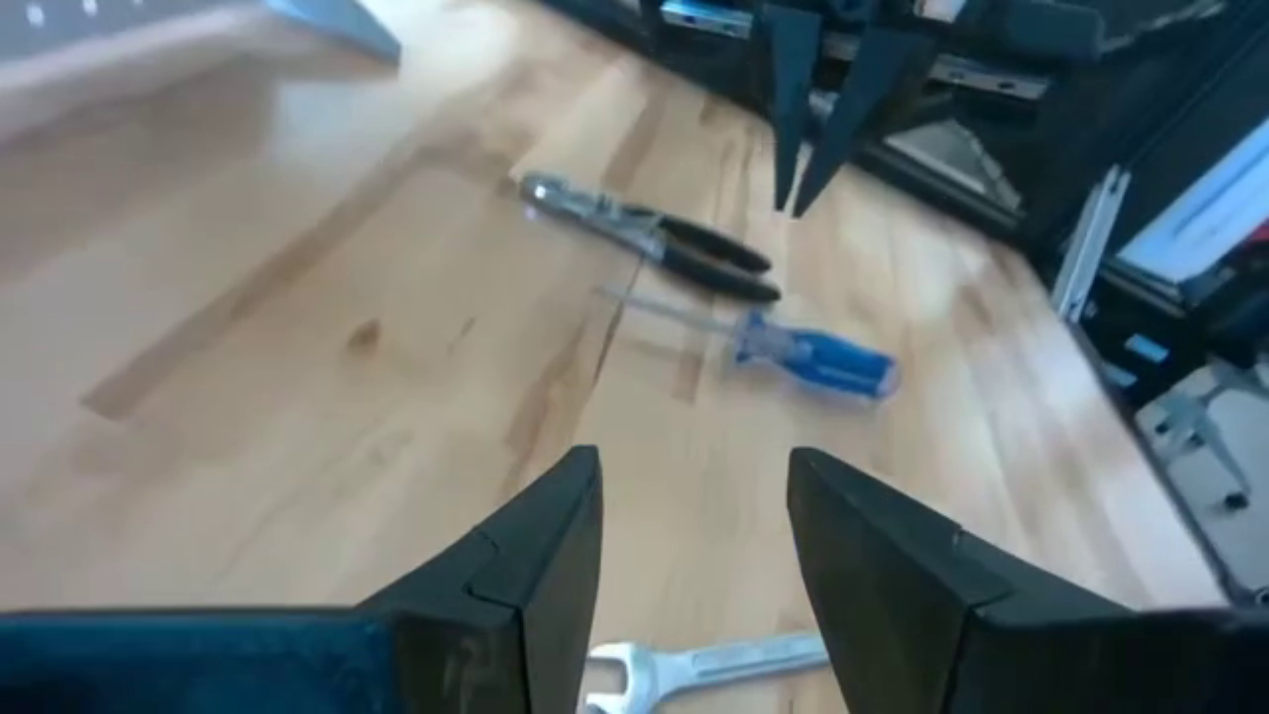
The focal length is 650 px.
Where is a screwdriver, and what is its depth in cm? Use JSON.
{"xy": [817, 356], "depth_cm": 31.8}
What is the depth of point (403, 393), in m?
0.220
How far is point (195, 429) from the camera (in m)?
0.181
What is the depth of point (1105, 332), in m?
0.664
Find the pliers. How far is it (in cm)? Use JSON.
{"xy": [689, 248], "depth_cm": 37.1}
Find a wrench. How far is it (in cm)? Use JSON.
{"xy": [663, 673], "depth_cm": 18.4}
